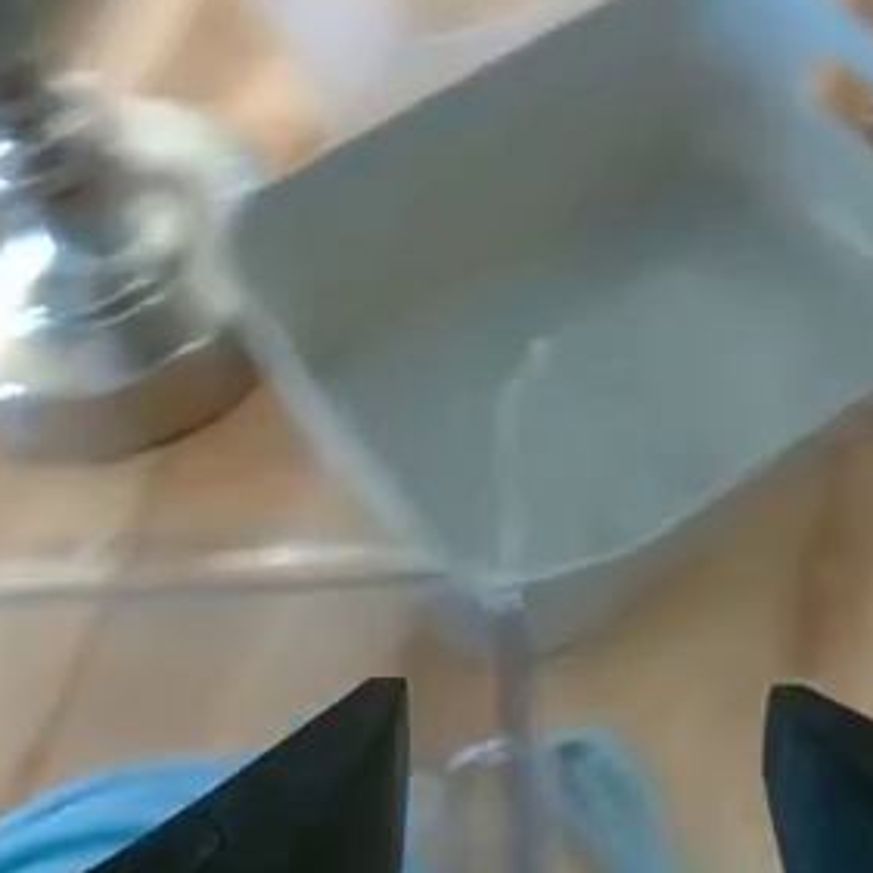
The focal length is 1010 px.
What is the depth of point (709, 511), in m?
0.281
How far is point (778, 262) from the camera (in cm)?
34.9
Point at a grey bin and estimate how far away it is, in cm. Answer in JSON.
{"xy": [607, 271], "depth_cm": 35.0}
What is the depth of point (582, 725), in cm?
28.7
